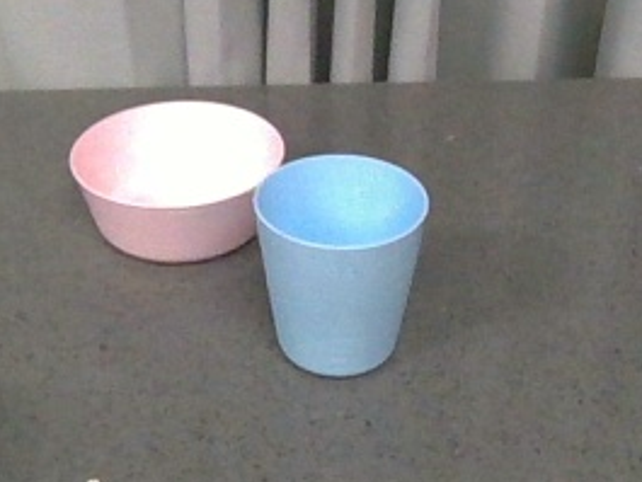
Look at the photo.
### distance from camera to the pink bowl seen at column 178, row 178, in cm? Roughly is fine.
59 cm

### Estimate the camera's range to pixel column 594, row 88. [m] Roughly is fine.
0.73 m

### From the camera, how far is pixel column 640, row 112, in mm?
693 mm

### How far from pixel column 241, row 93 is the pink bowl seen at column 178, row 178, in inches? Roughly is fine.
6 in

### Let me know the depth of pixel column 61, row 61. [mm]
713 mm

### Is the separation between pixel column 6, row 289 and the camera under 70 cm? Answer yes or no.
Yes

